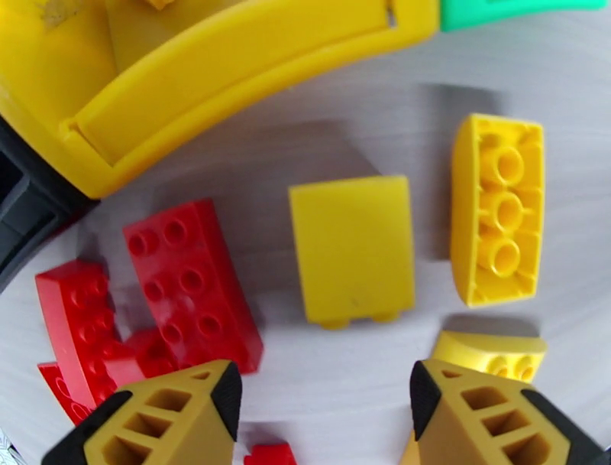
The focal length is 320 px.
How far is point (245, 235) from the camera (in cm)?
11.6
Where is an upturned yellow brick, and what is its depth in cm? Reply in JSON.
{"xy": [497, 209], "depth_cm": 9.6}
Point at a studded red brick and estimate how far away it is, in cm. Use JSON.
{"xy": [190, 285], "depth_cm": 9.8}
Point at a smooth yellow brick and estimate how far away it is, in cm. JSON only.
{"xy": [353, 248], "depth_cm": 8.4}
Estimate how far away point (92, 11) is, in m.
0.082
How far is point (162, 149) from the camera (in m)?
0.082
